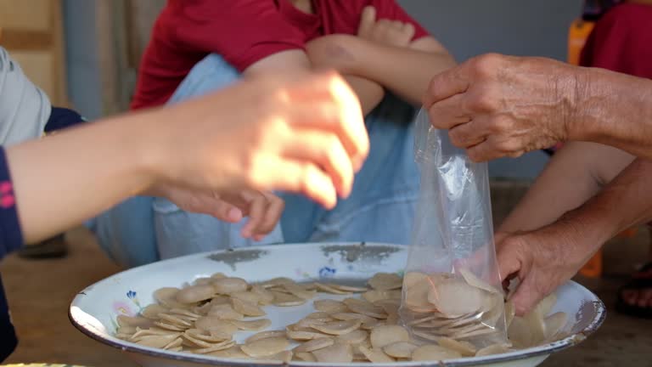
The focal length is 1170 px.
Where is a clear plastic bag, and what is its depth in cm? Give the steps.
Position in the image: (452, 250)
Endpoints: (425, 112), (459, 347)
Apparent span = √((459 − 425)² + (347 − 112)²) = 237 px
Real span ≈ 25.0 cm
Distance = focal length × real span / apparent span = 1170 × 25.0 / 237 = 123.4 cm
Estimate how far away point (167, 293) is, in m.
1.339
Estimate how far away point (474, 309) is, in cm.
116.4
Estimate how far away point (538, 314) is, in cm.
123.7
